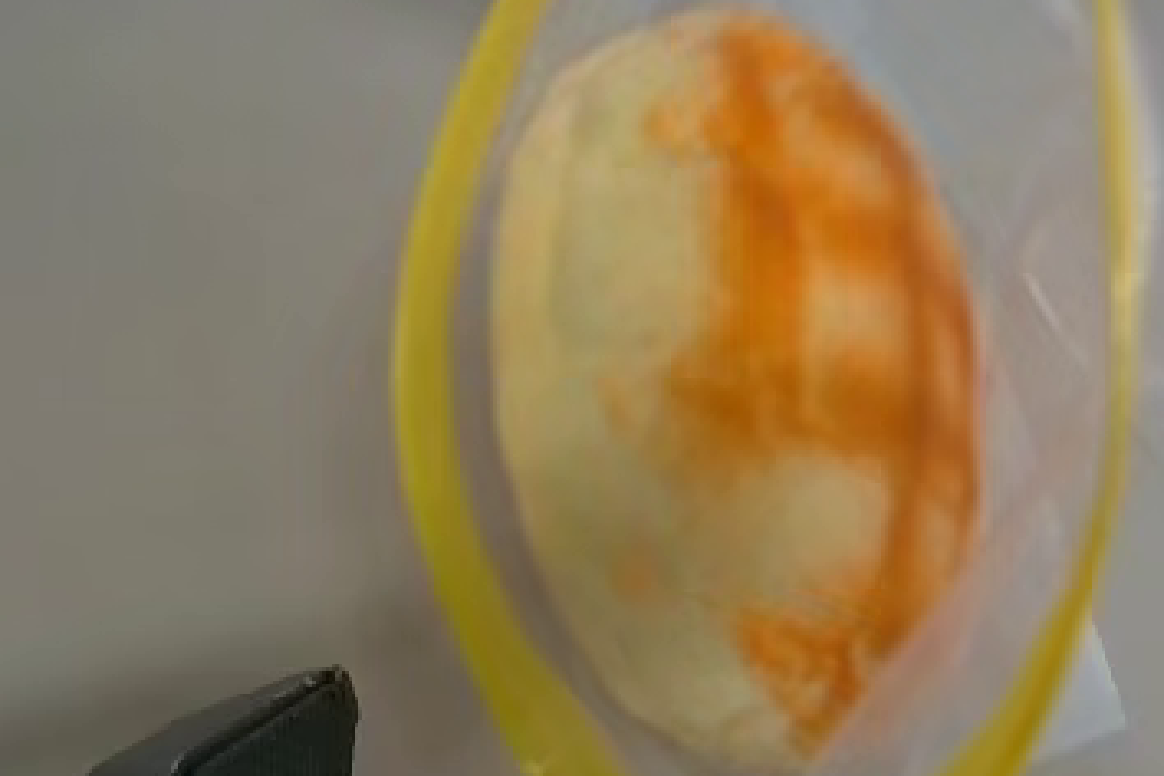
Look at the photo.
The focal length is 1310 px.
**Give your best guess for how wide the snack near <738, 409> is.**
Just about 58 mm.

**Roughly how long would you say the snack near <738, 409> is?**
Estimated 91 mm.

**distance from camera to the snack near <738, 409>?**
That's 140 mm.

